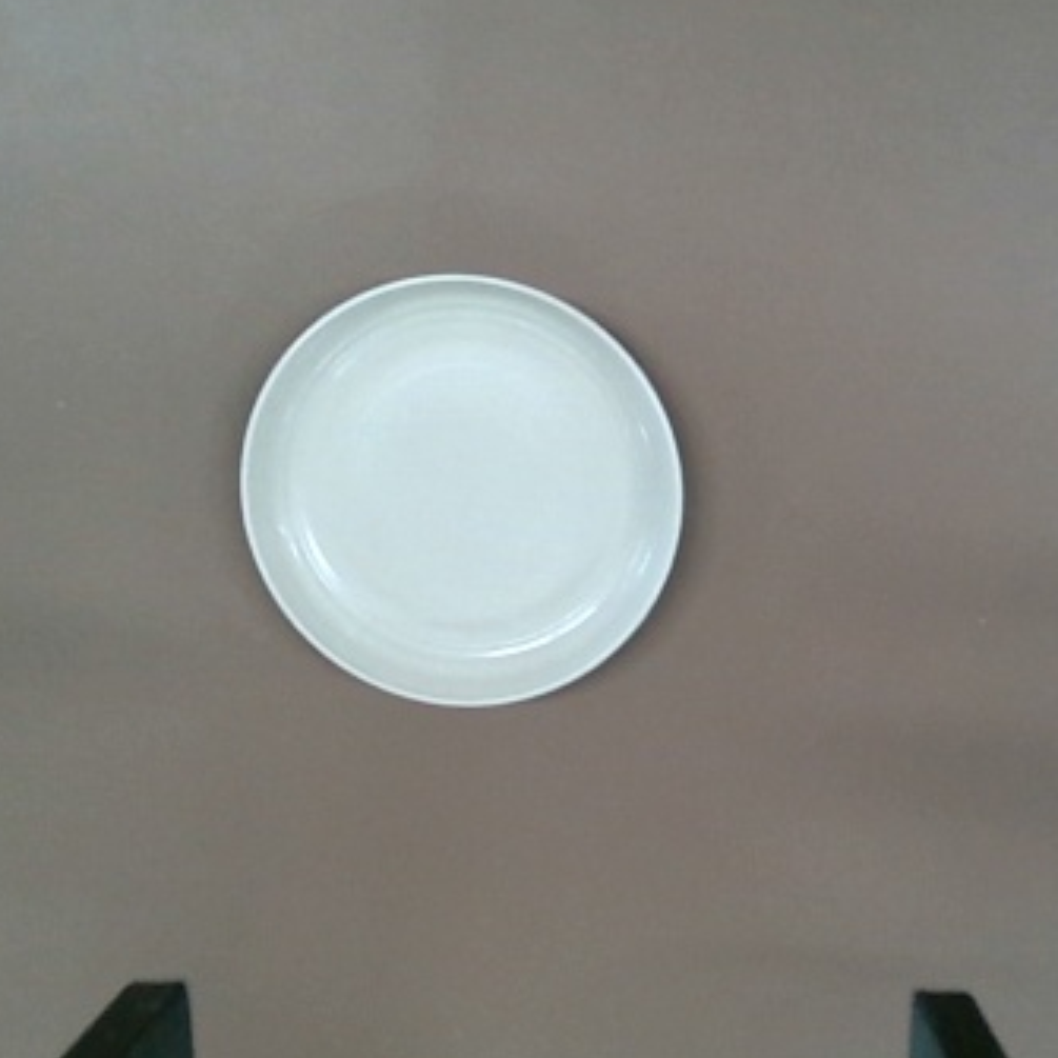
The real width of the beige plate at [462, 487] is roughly 0.201 m.
